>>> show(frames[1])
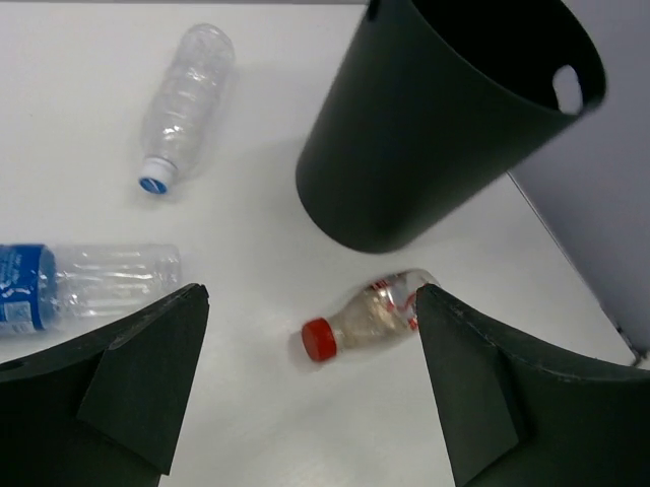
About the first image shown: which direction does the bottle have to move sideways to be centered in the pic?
right

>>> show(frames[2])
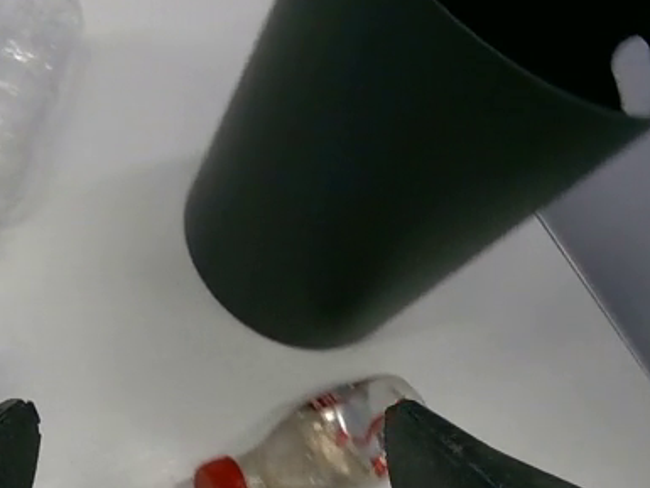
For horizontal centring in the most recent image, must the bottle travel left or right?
right

